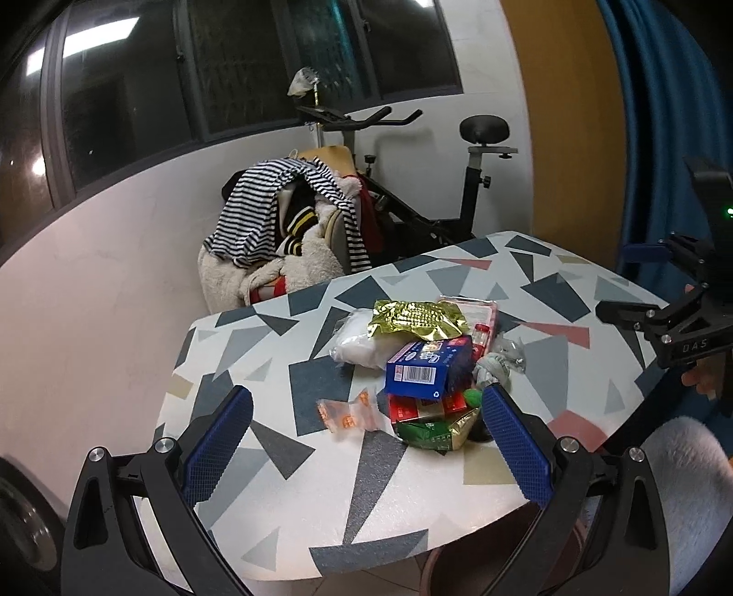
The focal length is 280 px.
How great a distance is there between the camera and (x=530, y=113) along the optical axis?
521 mm

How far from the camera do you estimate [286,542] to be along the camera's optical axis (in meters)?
0.209

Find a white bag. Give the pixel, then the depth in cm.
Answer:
(360, 342), 38.1 cm

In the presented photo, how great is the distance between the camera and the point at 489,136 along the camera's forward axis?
83.0cm

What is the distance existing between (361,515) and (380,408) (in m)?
0.145

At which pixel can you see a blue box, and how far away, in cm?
[431,372], 28.7 cm

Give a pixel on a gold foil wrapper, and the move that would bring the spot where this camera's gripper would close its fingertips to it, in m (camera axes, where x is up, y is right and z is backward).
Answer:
(419, 317), offset (0.018, 0.074, -0.244)

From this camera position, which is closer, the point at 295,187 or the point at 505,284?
the point at 505,284

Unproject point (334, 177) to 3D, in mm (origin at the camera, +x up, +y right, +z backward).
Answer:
(463, -109, -948)

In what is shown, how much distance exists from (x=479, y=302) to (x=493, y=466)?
261 millimetres

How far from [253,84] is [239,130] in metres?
0.453

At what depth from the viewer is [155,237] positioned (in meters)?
0.831

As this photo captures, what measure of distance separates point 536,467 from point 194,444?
0.348 ft

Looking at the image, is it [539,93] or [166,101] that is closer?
[539,93]

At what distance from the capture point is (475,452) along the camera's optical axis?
0.264m

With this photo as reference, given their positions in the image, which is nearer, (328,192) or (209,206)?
(328,192)

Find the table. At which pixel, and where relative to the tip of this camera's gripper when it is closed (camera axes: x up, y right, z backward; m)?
[321,504], offset (-0.182, -0.047, -0.116)

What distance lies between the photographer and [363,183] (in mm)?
1004

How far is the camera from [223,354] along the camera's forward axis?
51.3 centimetres

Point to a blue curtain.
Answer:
[651,138]

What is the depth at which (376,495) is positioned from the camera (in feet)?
0.813

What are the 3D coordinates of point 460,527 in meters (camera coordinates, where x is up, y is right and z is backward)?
(-0.217, 0.094, -0.200)

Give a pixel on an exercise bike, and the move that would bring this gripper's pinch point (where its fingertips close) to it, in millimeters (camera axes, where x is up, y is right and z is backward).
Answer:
(472, 184), offset (519, 433, -869)
